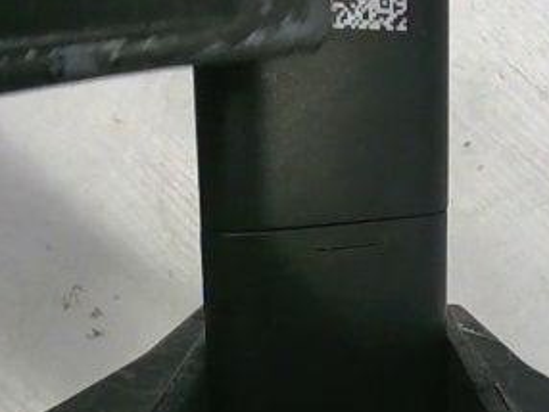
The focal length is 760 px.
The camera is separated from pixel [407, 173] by eleven centimetres.
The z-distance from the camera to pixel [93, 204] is thirty centimetres.
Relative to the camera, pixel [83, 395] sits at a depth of ten centimetres.
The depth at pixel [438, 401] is eleven centimetres.
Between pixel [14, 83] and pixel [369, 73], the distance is five centimetres.
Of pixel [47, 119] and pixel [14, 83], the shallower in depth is pixel [14, 83].
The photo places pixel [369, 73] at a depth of ten centimetres.
